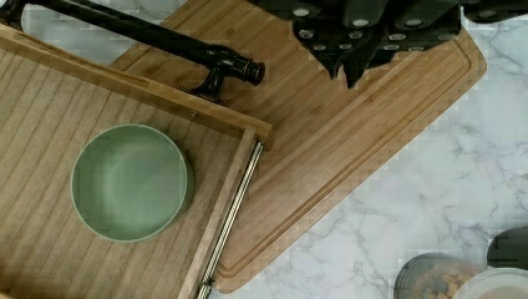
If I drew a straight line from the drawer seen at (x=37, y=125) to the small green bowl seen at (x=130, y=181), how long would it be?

Around 12.8cm.

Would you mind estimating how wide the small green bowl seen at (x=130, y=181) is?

12.1cm wide.

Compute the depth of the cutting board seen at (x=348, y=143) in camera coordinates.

Roughly 43.6cm from the viewpoint.

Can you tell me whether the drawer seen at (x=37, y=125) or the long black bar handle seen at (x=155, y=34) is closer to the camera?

Pretty sure it's the long black bar handle.

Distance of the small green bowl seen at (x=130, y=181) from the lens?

I'd estimate 42.8cm.

